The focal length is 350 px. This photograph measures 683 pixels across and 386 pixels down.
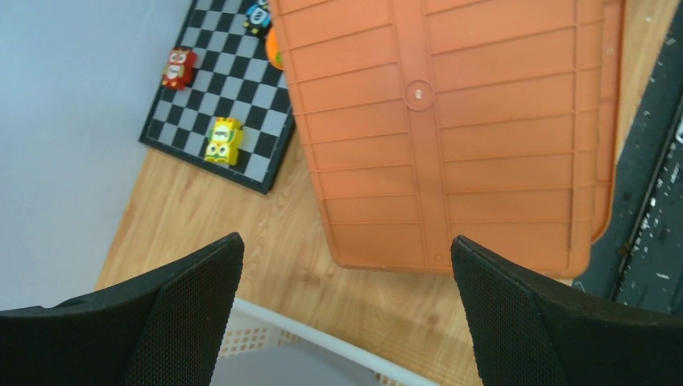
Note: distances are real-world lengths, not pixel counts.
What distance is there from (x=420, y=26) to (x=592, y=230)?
199mm

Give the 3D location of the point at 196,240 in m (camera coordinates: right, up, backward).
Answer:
(-0.249, -0.073, -0.570)

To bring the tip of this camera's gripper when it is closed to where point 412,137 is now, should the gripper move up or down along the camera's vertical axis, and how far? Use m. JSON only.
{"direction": "up", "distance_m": 0.064}

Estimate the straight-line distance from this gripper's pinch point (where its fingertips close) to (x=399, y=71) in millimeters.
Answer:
152

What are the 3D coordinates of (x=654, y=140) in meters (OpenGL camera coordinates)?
(0.311, 0.057, -0.349)

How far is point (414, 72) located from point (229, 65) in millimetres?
429

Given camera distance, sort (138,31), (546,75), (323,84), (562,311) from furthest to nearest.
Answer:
(138,31) → (323,84) → (546,75) → (562,311)

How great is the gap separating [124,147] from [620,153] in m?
0.74

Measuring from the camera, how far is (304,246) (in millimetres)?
487

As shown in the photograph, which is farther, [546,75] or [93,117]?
[93,117]

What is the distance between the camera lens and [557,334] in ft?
0.24

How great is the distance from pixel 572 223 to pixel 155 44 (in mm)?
684

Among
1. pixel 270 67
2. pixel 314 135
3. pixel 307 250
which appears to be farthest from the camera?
pixel 270 67

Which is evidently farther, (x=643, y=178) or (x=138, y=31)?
(x=138, y=31)

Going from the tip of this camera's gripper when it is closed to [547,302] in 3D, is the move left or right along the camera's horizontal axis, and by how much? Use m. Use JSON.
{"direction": "right", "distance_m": 0.046}

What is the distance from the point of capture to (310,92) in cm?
28.1

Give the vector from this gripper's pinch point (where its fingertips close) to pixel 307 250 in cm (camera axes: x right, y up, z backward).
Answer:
(-5.5, -5.7, -33.6)

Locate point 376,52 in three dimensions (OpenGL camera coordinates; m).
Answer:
(0.021, 0.104, -0.250)

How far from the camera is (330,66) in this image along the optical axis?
26.6cm

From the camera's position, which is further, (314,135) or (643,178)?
(643,178)

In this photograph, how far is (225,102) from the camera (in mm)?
563

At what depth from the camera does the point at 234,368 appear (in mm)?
374

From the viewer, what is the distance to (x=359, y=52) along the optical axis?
0.834 feet

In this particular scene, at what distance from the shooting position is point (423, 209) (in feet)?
0.93

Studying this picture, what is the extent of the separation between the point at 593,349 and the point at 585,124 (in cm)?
20.2

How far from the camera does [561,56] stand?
20.9 centimetres

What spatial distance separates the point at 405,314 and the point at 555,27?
327mm
